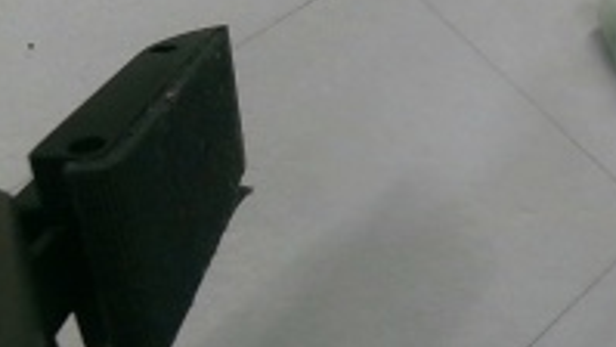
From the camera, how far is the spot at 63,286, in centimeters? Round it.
8 centimeters
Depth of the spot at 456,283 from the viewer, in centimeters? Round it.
13 centimeters
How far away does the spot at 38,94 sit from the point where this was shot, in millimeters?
164 millimeters
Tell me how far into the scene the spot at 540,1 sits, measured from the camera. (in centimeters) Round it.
16 centimeters
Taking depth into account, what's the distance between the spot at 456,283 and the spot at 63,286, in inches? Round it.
3 inches
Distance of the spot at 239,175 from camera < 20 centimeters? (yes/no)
yes
